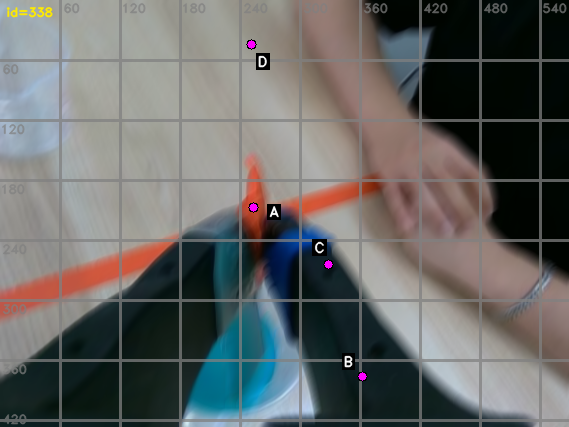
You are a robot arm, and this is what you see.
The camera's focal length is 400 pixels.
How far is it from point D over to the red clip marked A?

43.7 cm

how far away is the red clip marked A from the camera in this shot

12.3 cm

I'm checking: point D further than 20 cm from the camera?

yes

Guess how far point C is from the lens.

9.3 cm

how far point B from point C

3.5 cm

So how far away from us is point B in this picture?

6.1 cm

